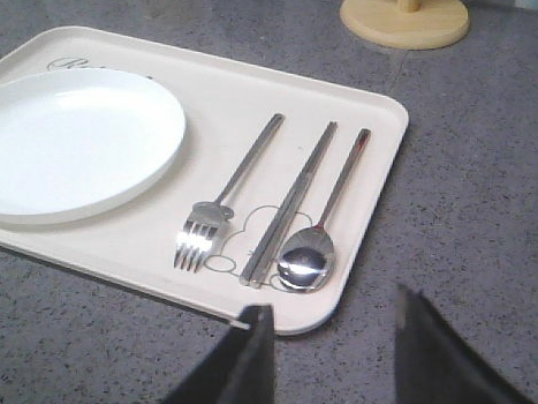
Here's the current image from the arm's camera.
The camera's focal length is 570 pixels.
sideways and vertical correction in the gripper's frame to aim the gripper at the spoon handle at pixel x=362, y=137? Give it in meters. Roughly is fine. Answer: It's 0.02 meters to the right and 0.06 meters down in the gripper's frame.
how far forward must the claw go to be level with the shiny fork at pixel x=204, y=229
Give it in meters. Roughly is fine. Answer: It's 0.27 meters.
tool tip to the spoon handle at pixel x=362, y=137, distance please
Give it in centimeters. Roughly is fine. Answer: Looks like 38 centimeters.
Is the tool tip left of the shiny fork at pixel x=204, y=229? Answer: No
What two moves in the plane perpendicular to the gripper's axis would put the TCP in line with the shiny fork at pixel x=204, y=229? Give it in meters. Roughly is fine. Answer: The in-plane displacement from the gripper axis to the shiny fork at pixel x=204, y=229 amounts to 0.09 meters to the left and 0.10 meters down.
